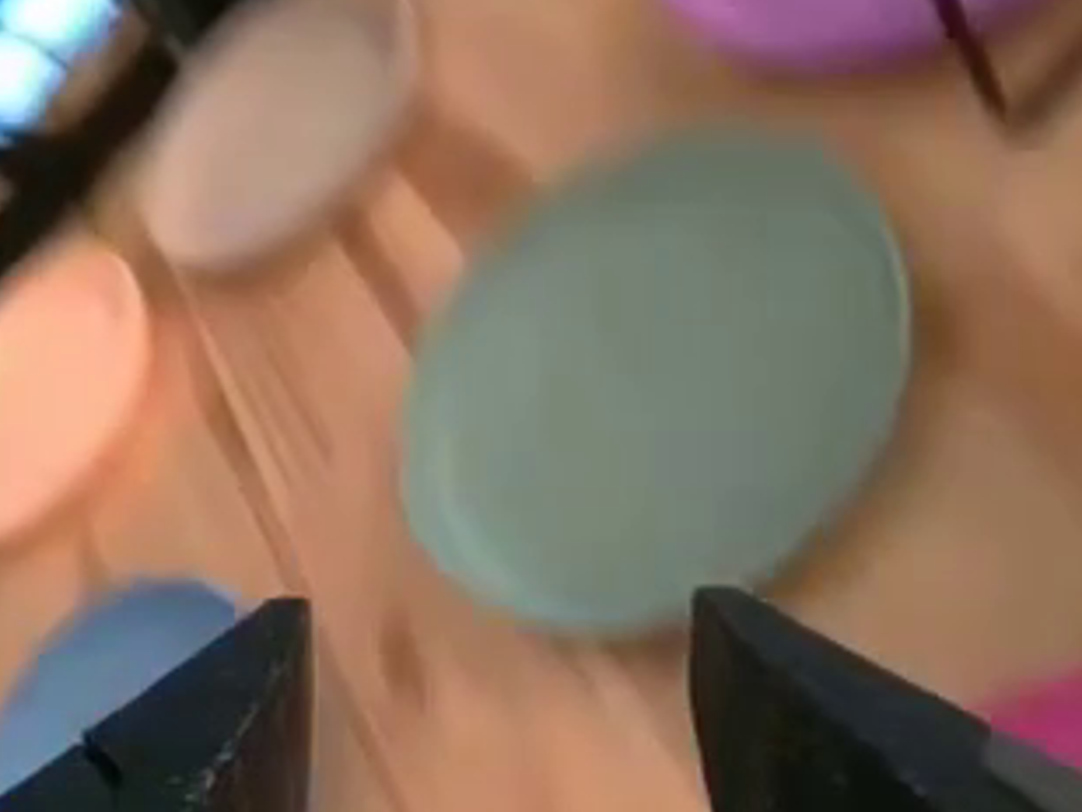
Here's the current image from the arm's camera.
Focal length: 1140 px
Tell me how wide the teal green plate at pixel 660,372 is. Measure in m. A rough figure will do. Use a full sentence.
Side to side, the width of the teal green plate at pixel 660,372 is about 0.18 metres.
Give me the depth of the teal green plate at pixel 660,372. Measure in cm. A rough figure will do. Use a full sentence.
The estimated depth of the teal green plate at pixel 660,372 from the camera is 40 centimetres.
